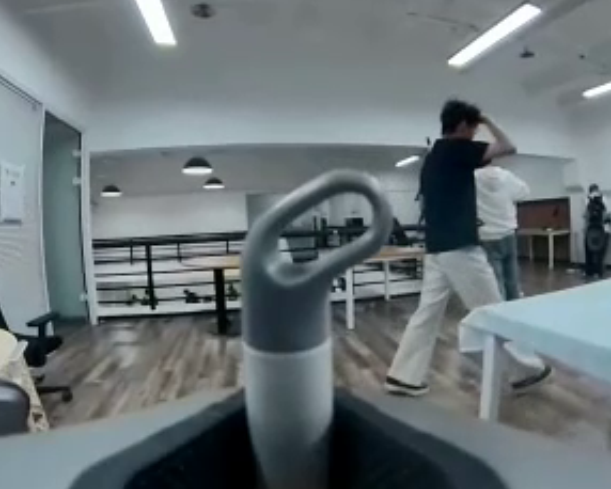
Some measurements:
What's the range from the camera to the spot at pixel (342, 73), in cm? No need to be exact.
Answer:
Approximately 395 cm.
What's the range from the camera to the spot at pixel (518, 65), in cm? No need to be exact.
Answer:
Approximately 400 cm.
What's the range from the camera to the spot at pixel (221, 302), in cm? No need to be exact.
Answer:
Approximately 323 cm.
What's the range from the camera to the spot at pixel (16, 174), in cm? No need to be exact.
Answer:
Approximately 204 cm.
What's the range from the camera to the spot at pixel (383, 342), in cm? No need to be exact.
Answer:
Approximately 278 cm.
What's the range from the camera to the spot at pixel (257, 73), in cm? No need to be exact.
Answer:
Approximately 370 cm.
